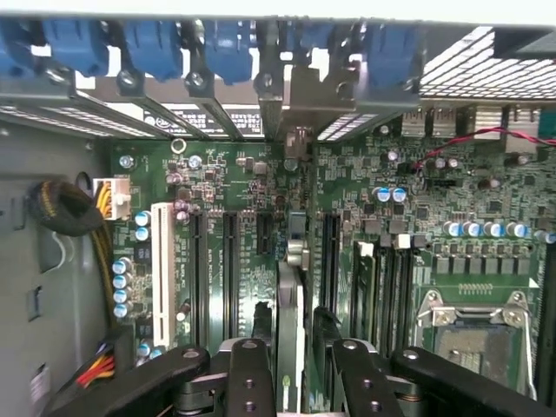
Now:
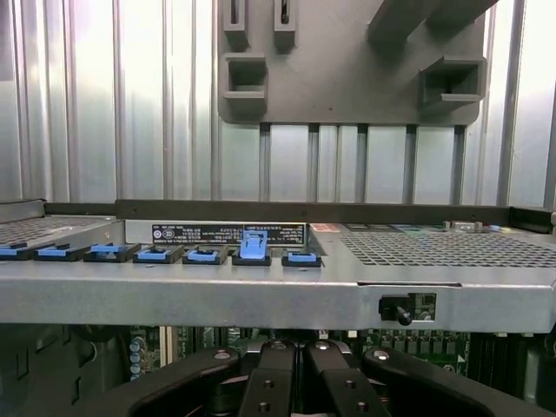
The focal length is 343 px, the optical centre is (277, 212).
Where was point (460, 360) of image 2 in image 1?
[532, 284]
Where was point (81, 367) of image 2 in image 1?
[42, 274]
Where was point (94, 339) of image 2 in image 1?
[57, 227]
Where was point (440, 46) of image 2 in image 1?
out of view
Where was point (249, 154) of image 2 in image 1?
hidden
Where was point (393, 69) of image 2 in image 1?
out of view
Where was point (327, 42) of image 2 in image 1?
out of view
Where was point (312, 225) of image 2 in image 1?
hidden
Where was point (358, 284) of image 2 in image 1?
out of view
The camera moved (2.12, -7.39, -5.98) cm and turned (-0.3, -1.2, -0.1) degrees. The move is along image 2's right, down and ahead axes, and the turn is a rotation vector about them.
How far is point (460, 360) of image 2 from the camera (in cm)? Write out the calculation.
Match in image 1: (532, 284)
Lens distortion: small
With the camera's turn undone = (532, 284) rotated by (0.3, 1.2, 0.1) degrees = (543, 284)
Parallax in x = 543 − 460 = 83 px
Pixels from centre = 543 − 277 = 266 px
Depth = (focal length × move right − pixels from centre × move ahead) ÷ parallax = (343 × 2.12 − 266 × (-5.98)) ÷ 83 = (727.16 − (-1590.68)) ÷ 83 = 2317.84 ÷ 83 = 27.9 cm
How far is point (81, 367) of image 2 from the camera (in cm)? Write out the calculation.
Match in image 1: (42, 274)
Lens distortion: small
With the camera's turn undone = (42, 274) rotated by (0.3, 1.2, 0.1) degrees = (53, 271)
Parallax in y = 271 − 367 = -96 px
Pixels from centre = 271 − 212 = 59 px
Depth = (focal length × move down − pixels from centre × move ahead) ÷ parallax = (343 × (-7.39) − 59 × (-5.98)) ÷ (-96) = (-2534.77 − (-352.82)) ÷ (-96) = -2181.95 ÷ (-96) = 22.7 cm
